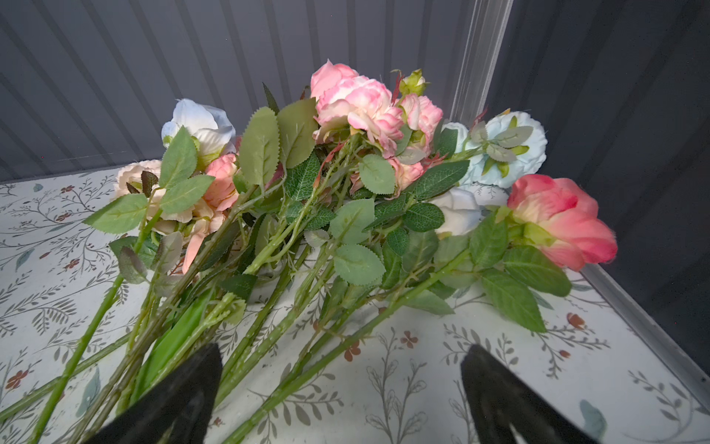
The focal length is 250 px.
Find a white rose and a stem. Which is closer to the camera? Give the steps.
White rose: at (457, 204), depth ~ 21.4 cm
Stem: at (282, 392), depth ~ 15.5 cm
Comparison: 15.5 < 21.4
Closer: stem
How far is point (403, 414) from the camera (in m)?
0.16
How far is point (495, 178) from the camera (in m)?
0.28
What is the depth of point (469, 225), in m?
0.21
